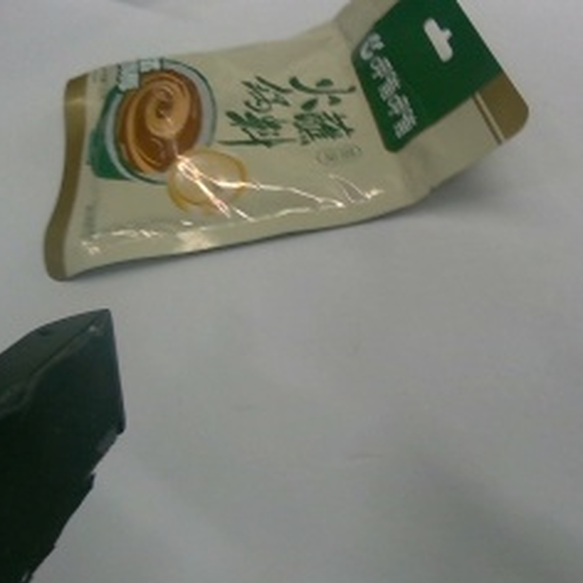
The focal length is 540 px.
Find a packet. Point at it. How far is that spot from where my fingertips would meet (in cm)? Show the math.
Where the fingertips would meet: pixel (377, 327), depth ≈ 11.2 cm
Packet: pixel (260, 142), depth ≈ 21.3 cm
Ahead = object depth − fingertip depth = 21.3 − 11.2 = 10.1 cm
Right of the fingertips ≈ -3.8 cm
Down from the fingertips ≈ -6.7 cm
Straight-line distance = √(ahead² + right² + down²) = √(10.1² + (-3.8)² + (-6.7)²) = 12.7 cm
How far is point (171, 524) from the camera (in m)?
0.14
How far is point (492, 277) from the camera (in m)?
0.18
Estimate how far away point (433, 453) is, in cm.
14.7
